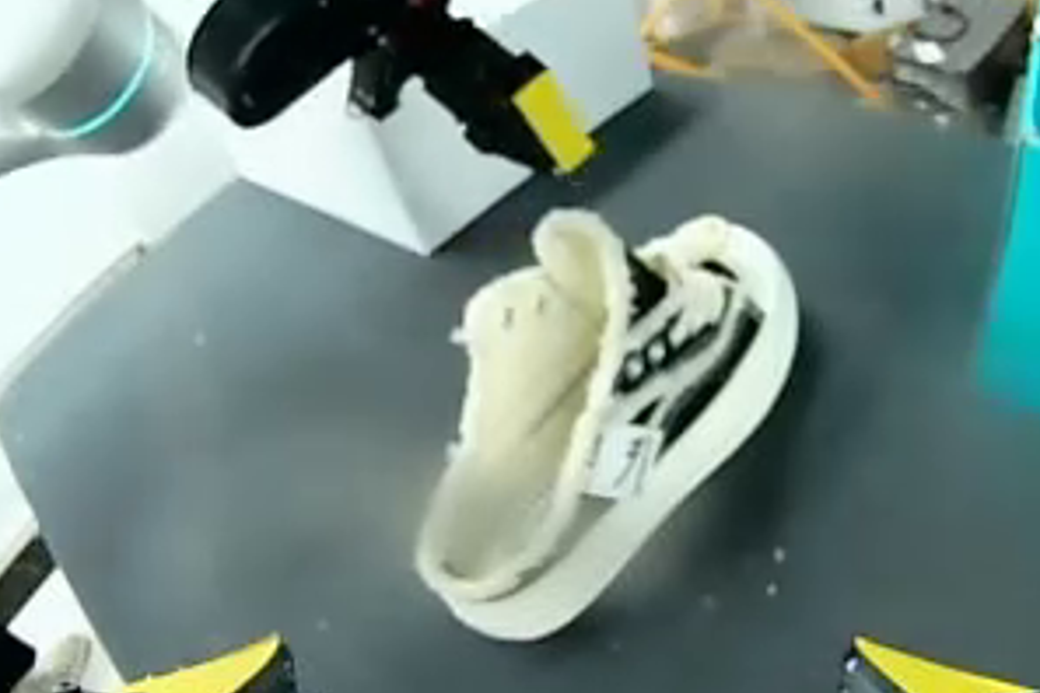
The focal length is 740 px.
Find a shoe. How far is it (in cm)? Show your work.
Location: (628, 369)
Edge pixels: (473, 298), (684, 498)
Span in the image = sqrt((684 - 473)^2 + (498 - 298)^2) = 291 px
Physical span ≈ 13.7 cm
Depth = focal length * physical span / span in the image = 740 * 13.7 / 291 = 34.8 cm
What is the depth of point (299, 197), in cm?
67.2
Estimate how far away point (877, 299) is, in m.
0.418
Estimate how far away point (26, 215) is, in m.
1.219
